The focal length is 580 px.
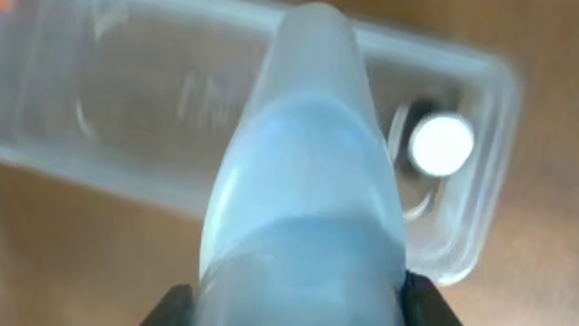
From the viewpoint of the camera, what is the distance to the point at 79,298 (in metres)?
0.472

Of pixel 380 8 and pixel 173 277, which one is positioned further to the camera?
pixel 173 277

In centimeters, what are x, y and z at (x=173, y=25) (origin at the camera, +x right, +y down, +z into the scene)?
(-9.2, -10.9, 44.7)

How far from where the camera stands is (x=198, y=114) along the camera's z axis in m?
0.450

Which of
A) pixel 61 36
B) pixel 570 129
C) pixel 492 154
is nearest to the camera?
pixel 492 154

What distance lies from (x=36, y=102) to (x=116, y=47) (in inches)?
2.96

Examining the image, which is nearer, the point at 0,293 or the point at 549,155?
the point at 549,155

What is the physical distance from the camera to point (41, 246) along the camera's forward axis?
47.2 cm

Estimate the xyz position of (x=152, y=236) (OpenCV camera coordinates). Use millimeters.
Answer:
(-109, 57, 462)

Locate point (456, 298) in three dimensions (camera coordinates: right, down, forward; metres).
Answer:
(0.123, 0.098, 0.442)

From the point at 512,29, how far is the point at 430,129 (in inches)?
6.15

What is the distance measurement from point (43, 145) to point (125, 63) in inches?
3.52

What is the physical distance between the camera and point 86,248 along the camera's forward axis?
468 mm

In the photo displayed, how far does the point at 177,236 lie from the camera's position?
0.460m

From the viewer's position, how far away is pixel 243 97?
0.445 meters

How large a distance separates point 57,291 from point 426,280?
1.456ft

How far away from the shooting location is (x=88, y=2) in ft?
1.423

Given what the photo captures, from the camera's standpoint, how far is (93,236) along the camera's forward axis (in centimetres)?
46.7

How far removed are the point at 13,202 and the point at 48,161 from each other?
12.8 cm

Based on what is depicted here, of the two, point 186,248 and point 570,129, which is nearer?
point 570,129

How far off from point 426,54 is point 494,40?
0.114 m

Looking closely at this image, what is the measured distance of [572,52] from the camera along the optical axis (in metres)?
0.419

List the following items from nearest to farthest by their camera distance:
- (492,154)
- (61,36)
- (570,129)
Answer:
1. (492,154)
2. (570,129)
3. (61,36)
